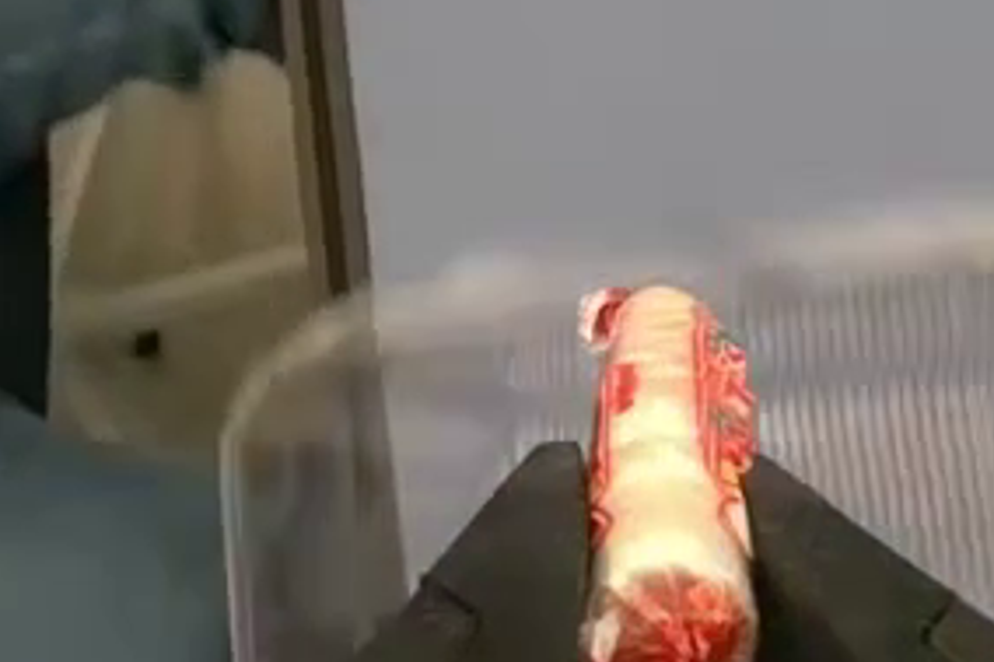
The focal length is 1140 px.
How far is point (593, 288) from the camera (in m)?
0.283
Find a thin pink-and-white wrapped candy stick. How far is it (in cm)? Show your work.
Position in the image: (663, 509)
Endpoints: (591, 522), (745, 520)
Size in pixels = √((745 − 591)² + (522 − 520)²) = 154 px
Physical size ≈ 1.2 cm
Distance = focal length × physical size / size in pixels = 1140 × 1.2 / 154 = 8.9 cm
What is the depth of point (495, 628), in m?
0.069
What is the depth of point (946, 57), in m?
0.260
